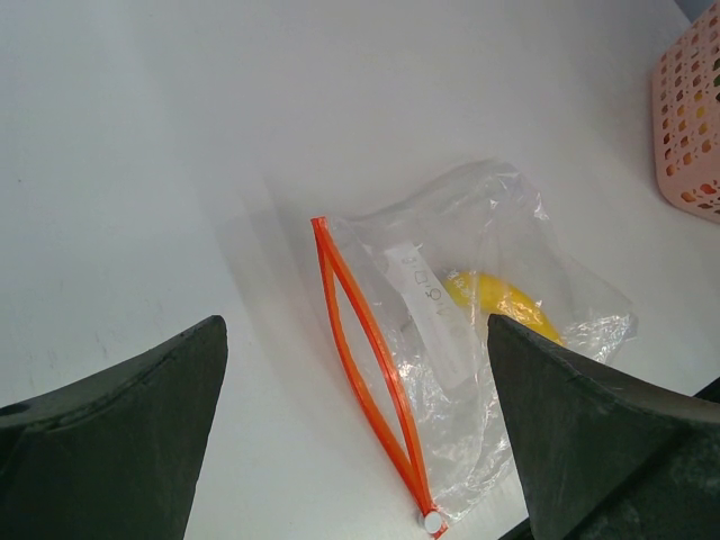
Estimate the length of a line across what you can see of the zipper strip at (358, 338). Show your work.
Physical size ~ 24.1 cm
Edges: (311, 221), (428, 512)
Size in the image = sqrt((428 - 311)**2 + (512 - 221)**2) = 314 px
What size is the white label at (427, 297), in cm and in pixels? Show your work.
Physical size ~ 11.6 cm
Edges: (401, 244), (467, 379)
Size in the image = sqrt((467 - 401)**2 + (379 - 244)**2) = 150 px
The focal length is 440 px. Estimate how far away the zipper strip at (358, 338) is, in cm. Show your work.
Depth = focal length * physical size / size in the image = 440 * 24.1 / 314 = 33.8 cm
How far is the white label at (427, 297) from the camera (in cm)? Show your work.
Depth = focal length * physical size / size in the image = 440 * 11.6 / 150 = 34.0 cm
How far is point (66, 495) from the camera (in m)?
0.069
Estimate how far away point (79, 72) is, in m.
0.393
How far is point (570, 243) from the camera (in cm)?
46.0
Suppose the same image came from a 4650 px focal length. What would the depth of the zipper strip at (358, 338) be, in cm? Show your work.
Depth = focal length * physical size / size in the image = 4650 * 24.1 / 314 = 356.9 cm
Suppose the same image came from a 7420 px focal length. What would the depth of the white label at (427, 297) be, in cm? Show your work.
Depth = focal length * physical size / size in the image = 7420 * 11.6 / 150 = 573.8 cm
